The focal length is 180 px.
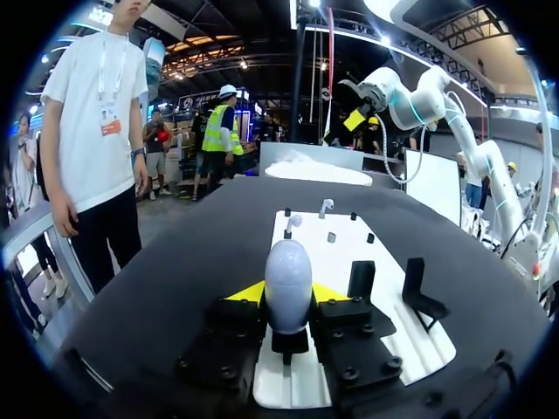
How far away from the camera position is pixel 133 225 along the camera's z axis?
49.8cm

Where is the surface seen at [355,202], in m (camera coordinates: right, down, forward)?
(0.174, -0.030, 0.453)

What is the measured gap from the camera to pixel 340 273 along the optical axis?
6.94 inches

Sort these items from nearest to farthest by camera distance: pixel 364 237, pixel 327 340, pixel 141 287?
1. pixel 327 340
2. pixel 141 287
3. pixel 364 237

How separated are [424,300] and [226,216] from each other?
0.314 meters

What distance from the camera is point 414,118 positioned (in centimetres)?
36.4

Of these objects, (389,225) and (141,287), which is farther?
(389,225)

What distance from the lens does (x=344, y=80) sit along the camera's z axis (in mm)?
332

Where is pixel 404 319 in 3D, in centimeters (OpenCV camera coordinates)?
(9.9, 8.9, 11.3)

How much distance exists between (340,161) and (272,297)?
1.446 m

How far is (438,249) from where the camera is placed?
0.232 meters

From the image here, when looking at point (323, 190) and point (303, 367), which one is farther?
point (323, 190)

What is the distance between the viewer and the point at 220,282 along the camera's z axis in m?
0.159

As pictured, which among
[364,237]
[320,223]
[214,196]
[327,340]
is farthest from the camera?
[214,196]

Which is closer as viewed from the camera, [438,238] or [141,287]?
[141,287]

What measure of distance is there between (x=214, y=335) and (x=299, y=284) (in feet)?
0.152

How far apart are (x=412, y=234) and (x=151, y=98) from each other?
3.944 meters

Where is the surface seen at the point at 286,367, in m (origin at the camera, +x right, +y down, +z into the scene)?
(-0.001, 0.093, 0.083)

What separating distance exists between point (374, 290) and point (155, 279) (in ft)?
0.714

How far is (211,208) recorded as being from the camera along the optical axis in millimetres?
352

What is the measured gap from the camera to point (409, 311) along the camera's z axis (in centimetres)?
12.1

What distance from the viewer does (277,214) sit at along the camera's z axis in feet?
1.069

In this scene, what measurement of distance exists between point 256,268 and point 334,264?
0.084 metres
